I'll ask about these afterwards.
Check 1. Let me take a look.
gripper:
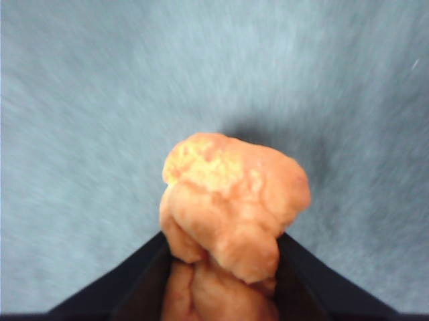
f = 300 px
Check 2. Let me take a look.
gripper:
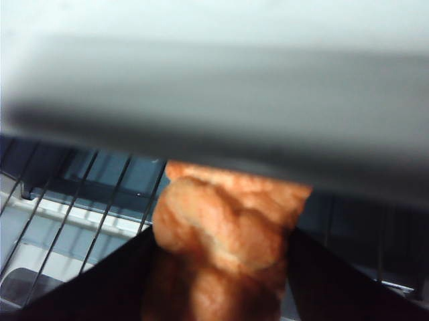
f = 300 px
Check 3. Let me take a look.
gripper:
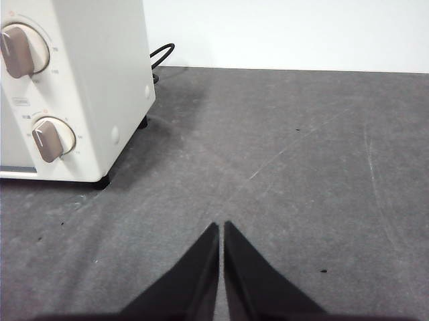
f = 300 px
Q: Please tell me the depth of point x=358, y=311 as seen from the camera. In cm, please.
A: 21.5 centimeters or so.
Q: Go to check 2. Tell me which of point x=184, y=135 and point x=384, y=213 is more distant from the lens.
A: Point x=384, y=213 is further away.
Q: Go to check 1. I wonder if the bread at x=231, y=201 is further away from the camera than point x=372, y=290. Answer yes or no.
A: No.
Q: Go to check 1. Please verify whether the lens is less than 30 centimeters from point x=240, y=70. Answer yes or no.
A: Yes.
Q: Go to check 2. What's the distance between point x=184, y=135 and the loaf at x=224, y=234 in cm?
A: It's about 3.2 centimeters.
